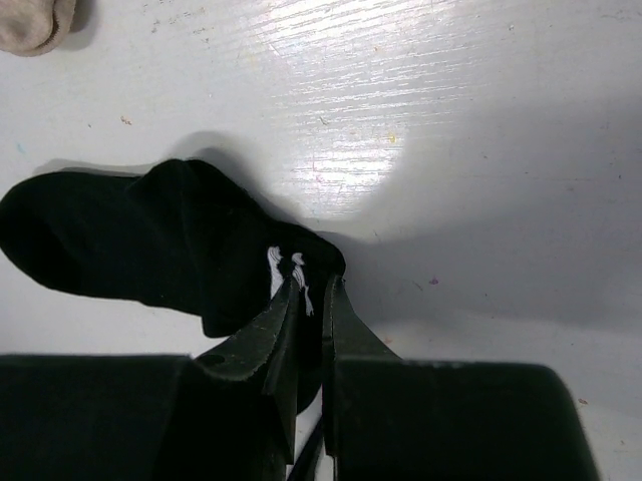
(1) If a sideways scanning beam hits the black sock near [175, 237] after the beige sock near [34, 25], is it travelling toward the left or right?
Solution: right
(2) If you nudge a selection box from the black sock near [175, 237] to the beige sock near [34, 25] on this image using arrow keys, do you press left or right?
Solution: left
